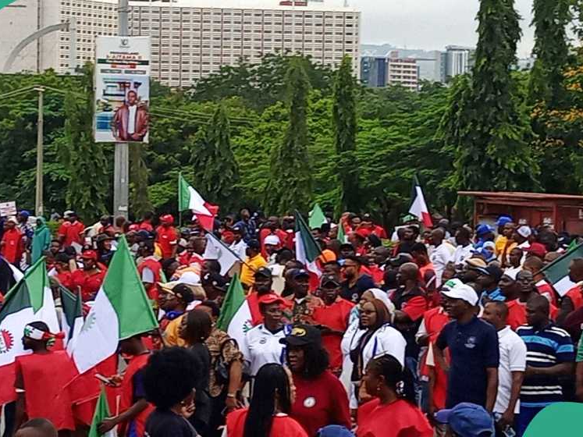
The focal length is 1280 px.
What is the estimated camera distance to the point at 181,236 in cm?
2114

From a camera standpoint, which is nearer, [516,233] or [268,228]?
[516,233]

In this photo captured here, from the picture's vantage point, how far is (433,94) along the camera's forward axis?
47875mm

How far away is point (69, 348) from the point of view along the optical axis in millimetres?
8647

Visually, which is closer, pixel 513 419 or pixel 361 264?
pixel 513 419

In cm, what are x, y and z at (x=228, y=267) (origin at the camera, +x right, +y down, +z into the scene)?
(-72, 56, 1458)

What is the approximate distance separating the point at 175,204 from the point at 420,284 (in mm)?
41011

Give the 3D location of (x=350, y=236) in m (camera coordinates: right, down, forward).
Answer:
(0.91, 0.27, 19.62)

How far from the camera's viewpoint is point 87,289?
44.9 ft

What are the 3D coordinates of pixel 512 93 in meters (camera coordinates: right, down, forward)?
(5.99, -3.40, 34.99)

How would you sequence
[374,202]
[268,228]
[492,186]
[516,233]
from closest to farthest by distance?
[516,233], [268,228], [492,186], [374,202]

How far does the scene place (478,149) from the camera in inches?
1381

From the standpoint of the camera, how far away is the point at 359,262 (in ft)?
39.6

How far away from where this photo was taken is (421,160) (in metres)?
40.1

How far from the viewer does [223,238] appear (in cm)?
2005

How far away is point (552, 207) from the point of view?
90.8 feet

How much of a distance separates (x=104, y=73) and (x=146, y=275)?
14.6 meters

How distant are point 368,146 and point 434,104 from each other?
3446 millimetres

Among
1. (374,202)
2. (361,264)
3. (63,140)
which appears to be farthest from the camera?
(63,140)

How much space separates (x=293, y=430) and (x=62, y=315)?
22.8 feet

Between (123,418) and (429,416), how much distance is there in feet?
10.9

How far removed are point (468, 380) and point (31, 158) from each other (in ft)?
167

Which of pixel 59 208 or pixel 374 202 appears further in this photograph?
pixel 59 208
